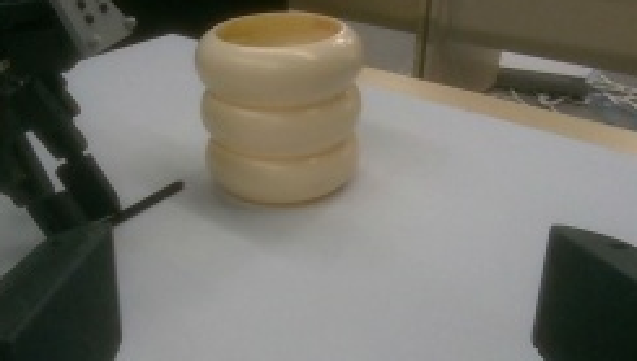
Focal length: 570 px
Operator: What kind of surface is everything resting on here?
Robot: A flat white tabletop.
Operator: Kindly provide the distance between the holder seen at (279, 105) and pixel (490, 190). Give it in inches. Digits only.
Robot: 6.0
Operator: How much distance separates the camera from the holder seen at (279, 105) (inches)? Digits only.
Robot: 12.7
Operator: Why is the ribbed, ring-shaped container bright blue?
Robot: It's cream, not blue.
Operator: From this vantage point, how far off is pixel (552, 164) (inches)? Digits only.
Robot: 16.0
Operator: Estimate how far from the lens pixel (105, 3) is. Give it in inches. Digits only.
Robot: 10.5
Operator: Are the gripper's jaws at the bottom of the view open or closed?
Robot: The gripper is open, with its jaws spread wide apart.
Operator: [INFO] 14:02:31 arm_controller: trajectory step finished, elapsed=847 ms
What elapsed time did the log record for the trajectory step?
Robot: The log recorded an elapsed time of 847 ms.
